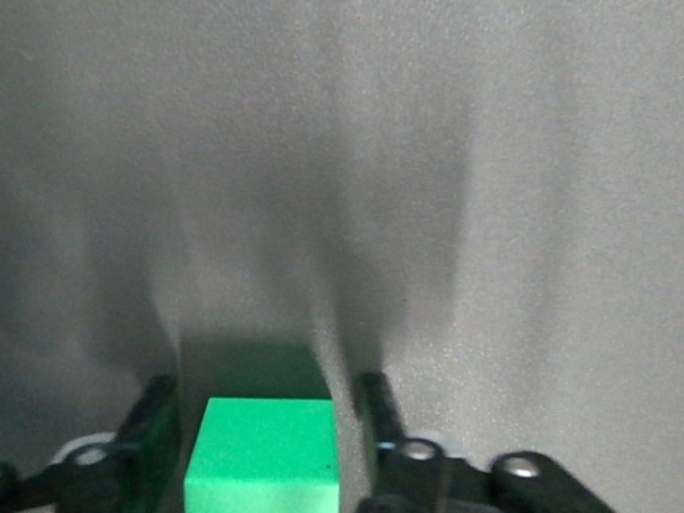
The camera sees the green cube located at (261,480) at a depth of 4.7 in.
